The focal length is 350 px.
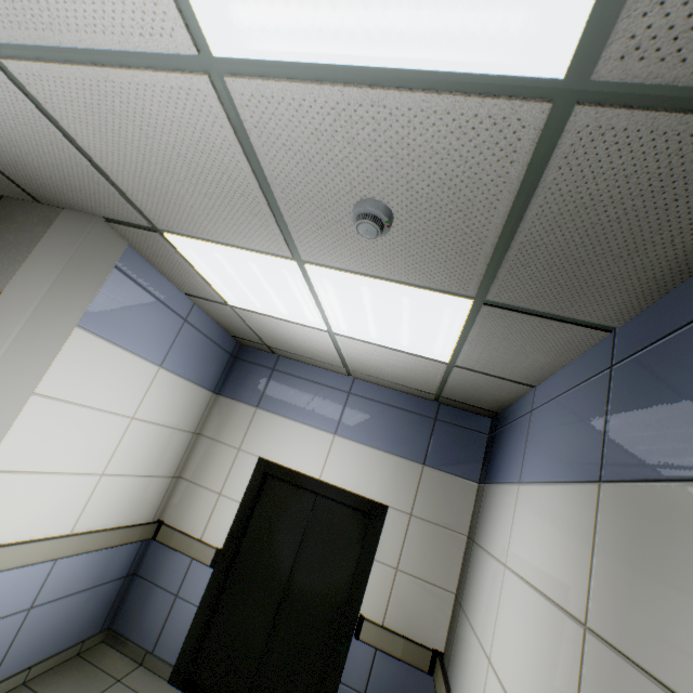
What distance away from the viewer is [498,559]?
229cm

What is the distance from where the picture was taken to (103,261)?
242 centimetres

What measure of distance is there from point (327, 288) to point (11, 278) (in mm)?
2053

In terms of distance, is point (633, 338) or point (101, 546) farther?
point (101, 546)

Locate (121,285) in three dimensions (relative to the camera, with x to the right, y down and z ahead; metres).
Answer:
(-1.71, -0.47, 2.64)

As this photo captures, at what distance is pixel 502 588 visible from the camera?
2074 millimetres

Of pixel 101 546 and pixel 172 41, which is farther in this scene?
pixel 101 546

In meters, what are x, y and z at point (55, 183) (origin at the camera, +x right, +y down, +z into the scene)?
(-1.75, -0.98, 2.09)

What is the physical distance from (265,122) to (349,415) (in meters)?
3.17

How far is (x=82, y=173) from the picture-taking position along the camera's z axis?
188cm

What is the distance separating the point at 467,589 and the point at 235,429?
278cm

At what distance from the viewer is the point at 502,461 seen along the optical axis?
281cm

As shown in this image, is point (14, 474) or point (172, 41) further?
point (14, 474)

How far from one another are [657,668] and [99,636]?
14.8 feet

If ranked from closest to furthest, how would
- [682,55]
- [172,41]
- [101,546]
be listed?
1. [682,55]
2. [172,41]
3. [101,546]

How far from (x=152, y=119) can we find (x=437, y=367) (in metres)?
2.34

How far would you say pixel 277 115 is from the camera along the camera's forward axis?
1.13 meters

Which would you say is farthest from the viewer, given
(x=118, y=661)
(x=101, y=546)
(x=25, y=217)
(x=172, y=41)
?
(x=118, y=661)

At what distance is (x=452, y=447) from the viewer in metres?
3.65

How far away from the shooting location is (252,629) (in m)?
3.39

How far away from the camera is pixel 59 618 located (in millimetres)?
2887

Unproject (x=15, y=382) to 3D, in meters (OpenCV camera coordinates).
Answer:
(-2.01, 0.22, 2.10)

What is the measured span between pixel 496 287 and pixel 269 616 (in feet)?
12.3
